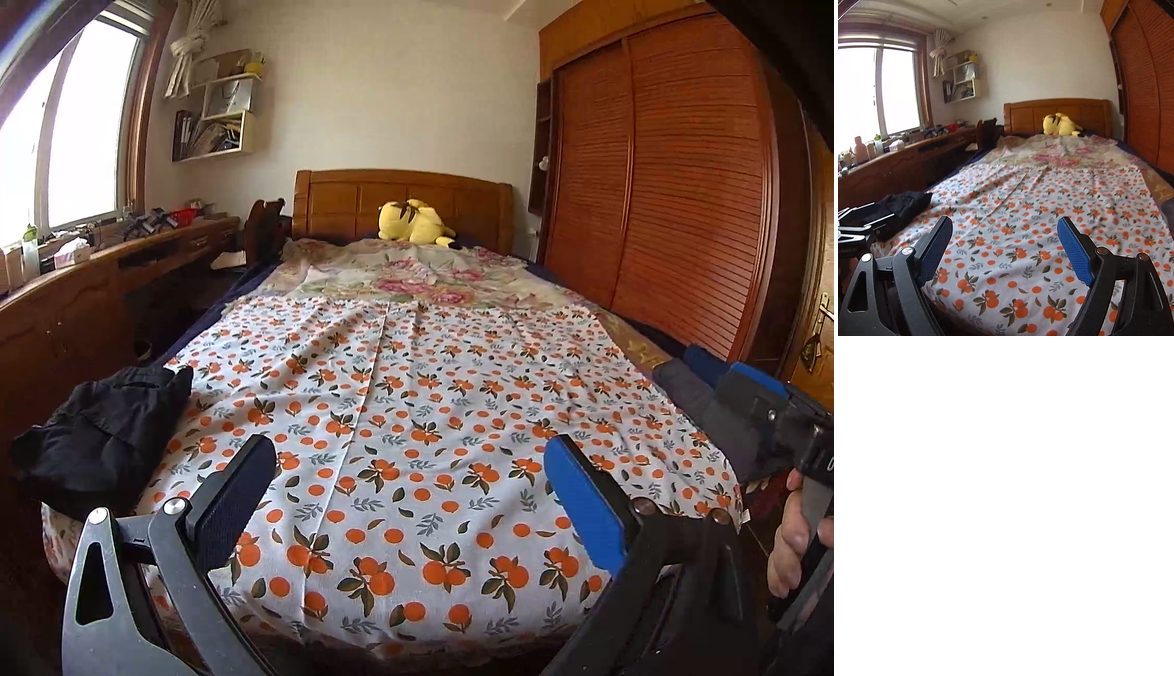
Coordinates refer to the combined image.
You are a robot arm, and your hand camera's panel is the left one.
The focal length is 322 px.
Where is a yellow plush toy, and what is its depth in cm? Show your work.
Location: (412, 221)
Edges: (378, 216), (446, 225)
Apparent size = sqrt((446 - 378)^2 + (225 - 216)^2) = 69 px
True size: about 37.7 cm
Distance from the camera = focal length * true size / apparent size = 322 * 37.7 / 69 = 175.9 cm
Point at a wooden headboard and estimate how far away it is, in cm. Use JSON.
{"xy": [339, 198], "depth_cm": 171.7}
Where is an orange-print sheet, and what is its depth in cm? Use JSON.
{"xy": [417, 395], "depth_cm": 54.6}
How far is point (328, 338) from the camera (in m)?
0.694
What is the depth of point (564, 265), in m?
1.604
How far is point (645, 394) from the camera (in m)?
0.565
